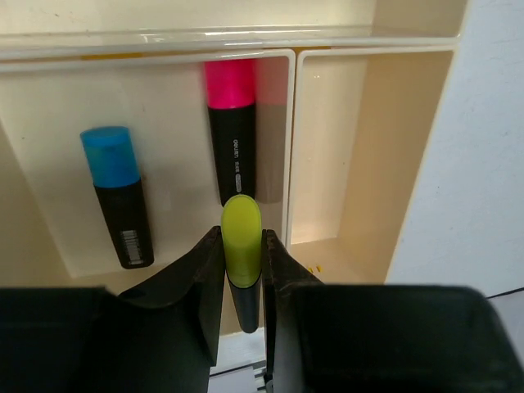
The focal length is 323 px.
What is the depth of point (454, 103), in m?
0.238
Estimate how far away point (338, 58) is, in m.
0.198
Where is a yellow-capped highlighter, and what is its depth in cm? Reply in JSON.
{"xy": [241, 246], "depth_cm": 13.5}
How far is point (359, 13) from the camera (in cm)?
18.7
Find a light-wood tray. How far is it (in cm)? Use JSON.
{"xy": [291, 147], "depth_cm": 14.8}
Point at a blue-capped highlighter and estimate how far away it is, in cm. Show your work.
Position in the image: (114, 192)
Edge pixels: (99, 203), (142, 191)
Size in the image = √((142 - 99)² + (203 - 191)²) = 45 px
Real size ≈ 2.6 cm
Depth = focal length · real size / size in the image = 323 · 2.6 / 45 = 18.7 cm
